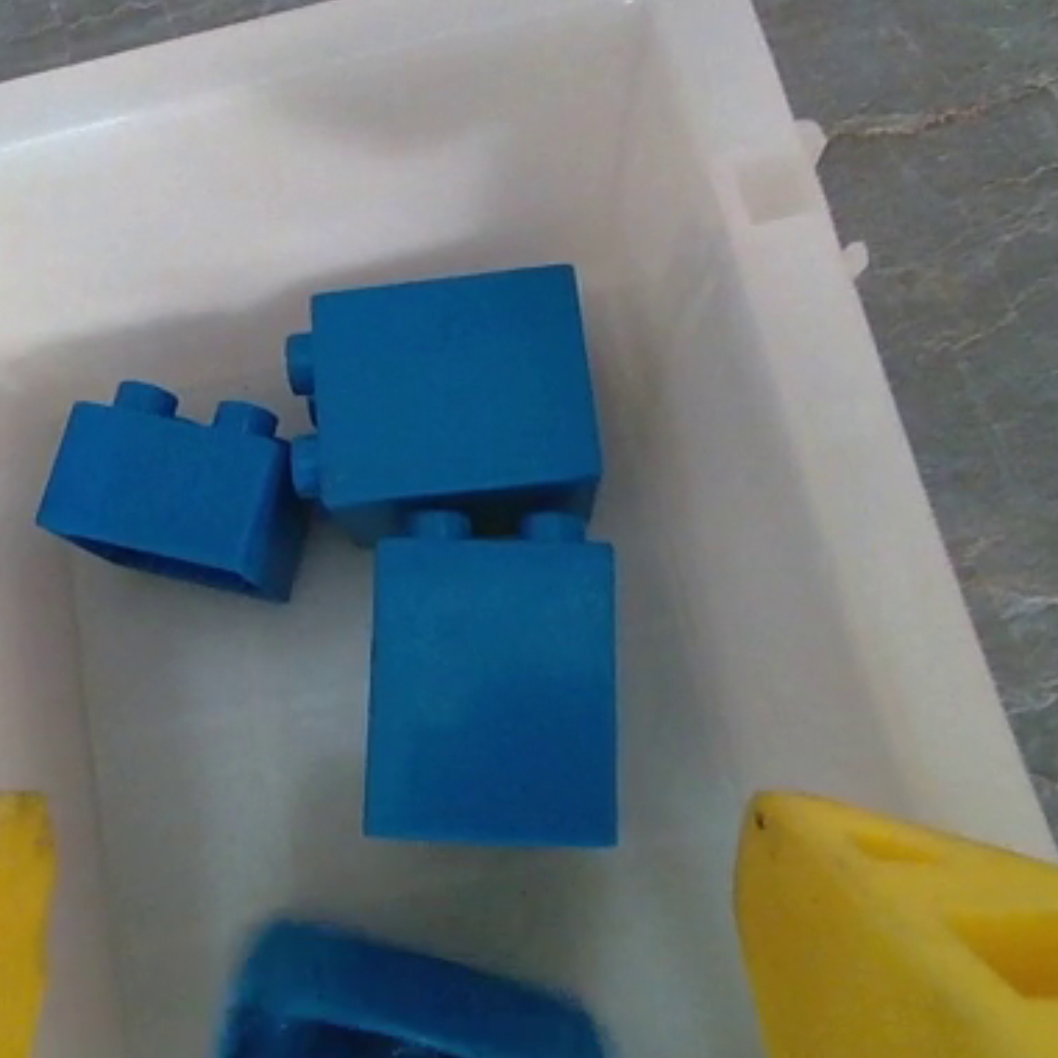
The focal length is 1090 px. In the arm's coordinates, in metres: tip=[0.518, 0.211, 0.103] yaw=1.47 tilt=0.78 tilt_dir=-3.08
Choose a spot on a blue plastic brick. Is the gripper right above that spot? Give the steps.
Blue plastic brick: pixel (162, 494)
Going straight down, the gripper lands at: (454, 828)
Error right in the image ≈ -0.041 m
Error up in the image ≈ 0.044 m
Image right, in the arm's axes = (cos(yaw), sin(yaw)) = (cos(1.47), sin(1.47)) = (0.101, 0.995)
Image up, in the arm's axes = (-sin(yaw), cos(yaw)) = (-0.995, 0.101)
Move = error right · image right + error up · image up = -0.041 · (0.101, 0.995) + 0.044 · (-0.995, 0.101) = (-0.048, -0.036) m
Goal = tip + move = (0.518, 0.211) + (-0.048, -0.036) = (0.470, 0.175) m
Length of the move = √((-0.048)² + (-0.036)²) = 0.060 m
Lined up (within 0.02 m)? 0.060 ≥ 0.02, so no
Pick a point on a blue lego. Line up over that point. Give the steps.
Blue lego: pixel (446, 388)
Going straight down, the gripper lands at: (454, 828)
Error right in the image ≈ 0.000 m
Error up in the image ≈ 0.057 m
Image right, in the arm's axes = (cos(yaw), sin(yaw)) = (cos(1.47), sin(1.47)) = (0.101, 0.995)
Image up, in the arm's axes = (-sin(yaw), cos(yaw)) = (-0.995, 0.101)
Move = error right · image right + error up · image up = 0.000 · (0.101, 0.995) + 0.057 · (-0.995, 0.101) = (-0.057, 0.006) m
Goal = tip + move = (0.518, 0.211) + (-0.057, 0.006) = (0.461, 0.217) m
Length of the move = √((-0.057)² + 0.006²) = 0.057 m
Lined up to begin with (within 0.02 m)? 0.057 ≥ 0.02, so no
